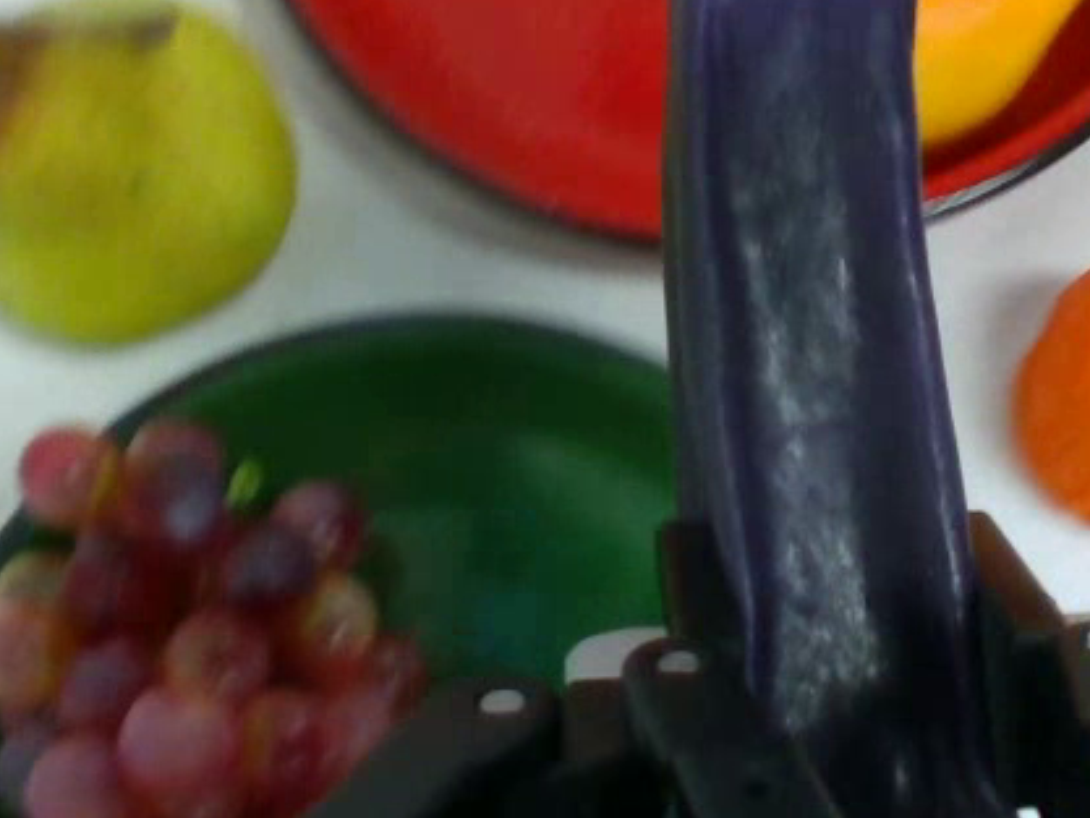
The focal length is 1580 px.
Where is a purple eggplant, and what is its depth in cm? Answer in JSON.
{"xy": [819, 466], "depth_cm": 17.8}
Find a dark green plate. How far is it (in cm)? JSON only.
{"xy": [505, 445], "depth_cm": 37.0}
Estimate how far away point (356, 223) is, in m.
0.397
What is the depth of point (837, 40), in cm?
18.4
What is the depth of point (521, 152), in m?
0.382
